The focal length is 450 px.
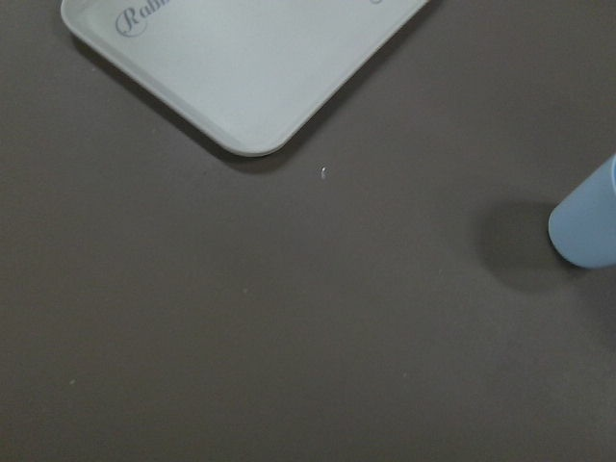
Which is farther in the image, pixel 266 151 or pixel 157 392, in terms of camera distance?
pixel 266 151

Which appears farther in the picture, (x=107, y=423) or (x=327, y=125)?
(x=327, y=125)

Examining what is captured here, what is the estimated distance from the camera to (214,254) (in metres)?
0.311

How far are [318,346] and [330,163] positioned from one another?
141 millimetres

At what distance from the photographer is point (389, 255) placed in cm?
32.9

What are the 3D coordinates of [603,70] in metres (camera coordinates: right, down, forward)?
(0.284, -0.157, 0.430)

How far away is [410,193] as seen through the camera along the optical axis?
1.149 ft

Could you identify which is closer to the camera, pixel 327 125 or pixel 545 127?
pixel 327 125

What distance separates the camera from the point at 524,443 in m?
0.294

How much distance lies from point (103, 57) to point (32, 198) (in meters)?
0.130

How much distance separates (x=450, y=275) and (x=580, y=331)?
0.104m

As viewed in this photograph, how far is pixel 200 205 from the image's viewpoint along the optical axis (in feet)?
1.058

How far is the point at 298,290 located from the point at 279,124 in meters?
0.134

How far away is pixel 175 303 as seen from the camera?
29.5cm

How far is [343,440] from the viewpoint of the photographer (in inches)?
11.00

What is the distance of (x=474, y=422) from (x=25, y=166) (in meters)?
0.353

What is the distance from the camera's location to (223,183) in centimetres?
33.1

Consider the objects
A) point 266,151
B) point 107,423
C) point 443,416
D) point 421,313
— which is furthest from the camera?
point 266,151

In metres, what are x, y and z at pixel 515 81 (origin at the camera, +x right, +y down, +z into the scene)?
(0.189, -0.139, 0.409)

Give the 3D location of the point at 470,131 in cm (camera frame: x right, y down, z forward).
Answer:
(13.7, -8.7, 38.0)

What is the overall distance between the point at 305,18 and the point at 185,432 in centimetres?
34.5

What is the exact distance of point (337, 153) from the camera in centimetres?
35.5

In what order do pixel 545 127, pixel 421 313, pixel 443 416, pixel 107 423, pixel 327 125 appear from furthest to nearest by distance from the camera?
pixel 545 127
pixel 327 125
pixel 421 313
pixel 443 416
pixel 107 423
